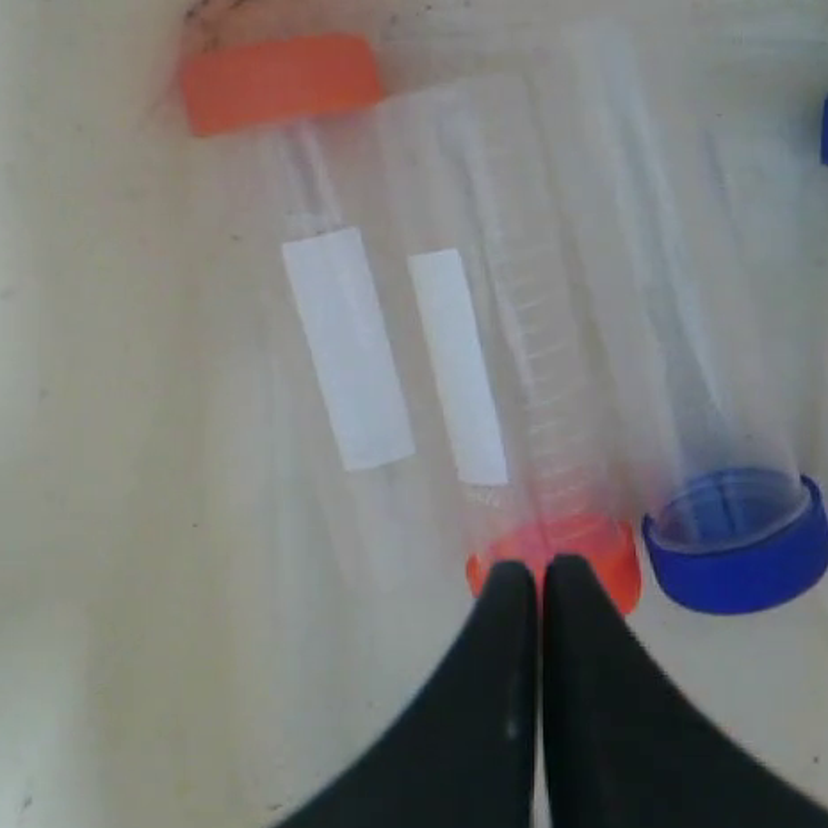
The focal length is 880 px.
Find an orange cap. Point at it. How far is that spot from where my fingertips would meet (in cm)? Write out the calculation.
Where the fingertips would meet: pixel (532, 626), depth ≈ 12.0 cm
Orange cap: pixel (241, 88), depth ≈ 14.8 cm
Forward = object depth − fingertip depth = 14.8 − 12.0 = 2.8 cm
Right of the fingertips ≈ -4.9 cm
Down from the fingertips ≈ -8.3 cm
Distance = √(forward² + right² + down²) = √(2.8² + (-4.9)² + (-8.3)²) = 10.0 cm
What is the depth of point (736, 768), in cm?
7.1
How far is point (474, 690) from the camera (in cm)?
8.4
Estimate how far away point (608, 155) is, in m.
0.17
